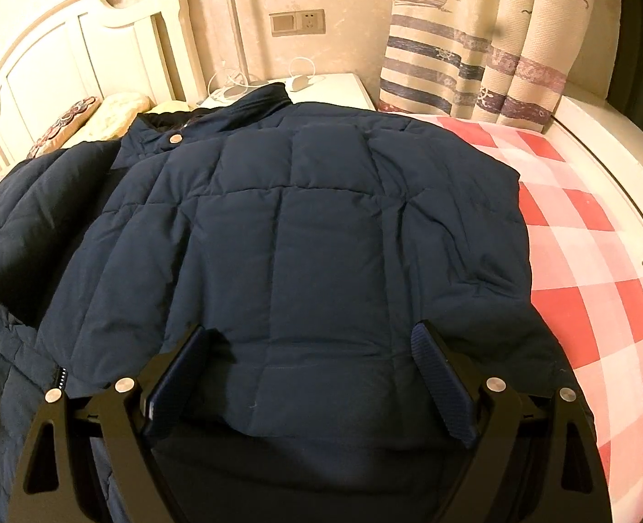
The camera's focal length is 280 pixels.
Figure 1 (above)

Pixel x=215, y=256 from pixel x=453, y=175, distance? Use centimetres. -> 13.7 centimetres.
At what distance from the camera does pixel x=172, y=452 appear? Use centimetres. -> 7.1 centimetres.
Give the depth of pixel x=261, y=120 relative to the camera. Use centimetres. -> 22.6 centimetres.
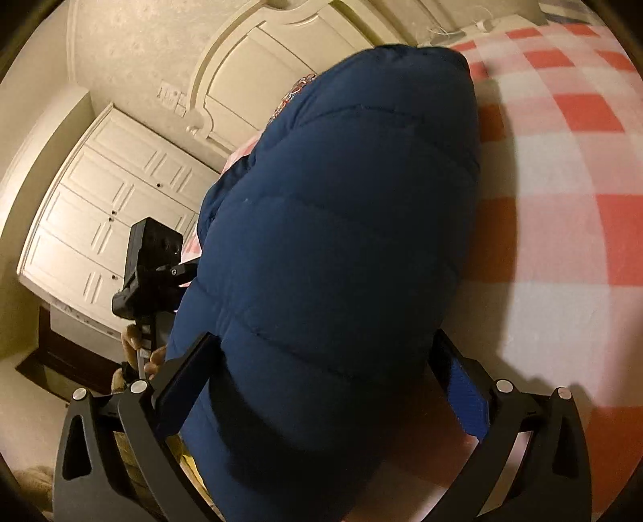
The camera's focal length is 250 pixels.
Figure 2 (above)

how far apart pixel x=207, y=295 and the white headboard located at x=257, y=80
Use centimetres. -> 140.6 centimetres.
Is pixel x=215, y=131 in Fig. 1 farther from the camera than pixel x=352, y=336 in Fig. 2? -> Yes.
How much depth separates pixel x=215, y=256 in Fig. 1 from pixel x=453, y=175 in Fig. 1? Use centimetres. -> 2.9 centimetres.
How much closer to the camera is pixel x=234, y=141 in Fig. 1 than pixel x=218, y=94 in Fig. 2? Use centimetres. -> 98.0 centimetres.
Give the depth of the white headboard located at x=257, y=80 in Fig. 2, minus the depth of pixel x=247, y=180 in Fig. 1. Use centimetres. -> 89.2 centimetres.
